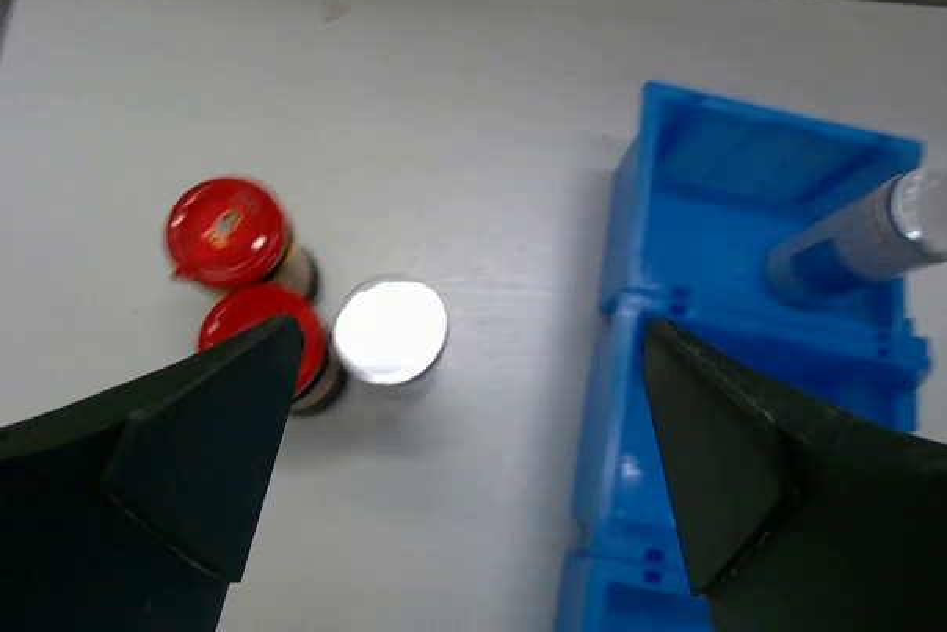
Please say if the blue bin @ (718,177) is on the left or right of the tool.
right
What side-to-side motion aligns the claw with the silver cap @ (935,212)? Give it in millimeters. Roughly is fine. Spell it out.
two hundred seventy-two millimetres right
